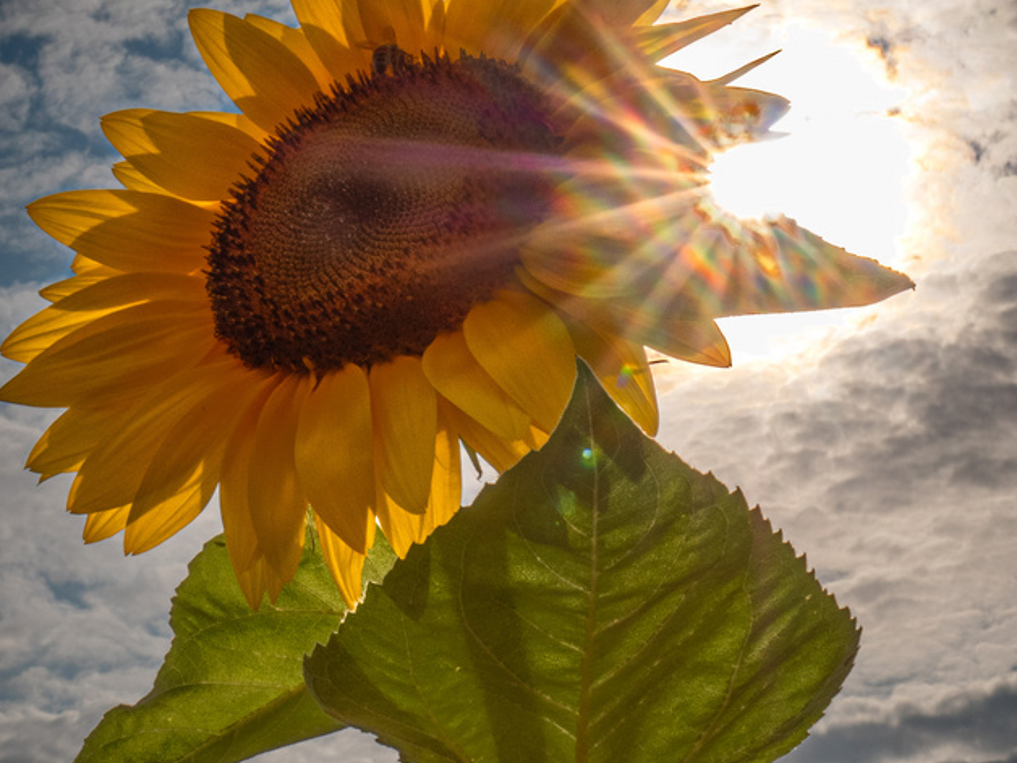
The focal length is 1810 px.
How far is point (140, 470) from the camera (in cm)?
51.7
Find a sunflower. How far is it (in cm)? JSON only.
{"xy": [397, 251], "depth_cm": 49.8}
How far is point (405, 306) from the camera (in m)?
0.49
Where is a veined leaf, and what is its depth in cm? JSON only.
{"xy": [591, 647], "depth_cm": 38.5}
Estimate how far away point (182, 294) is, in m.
0.54
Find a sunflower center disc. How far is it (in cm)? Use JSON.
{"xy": [382, 216], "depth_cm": 50.6}
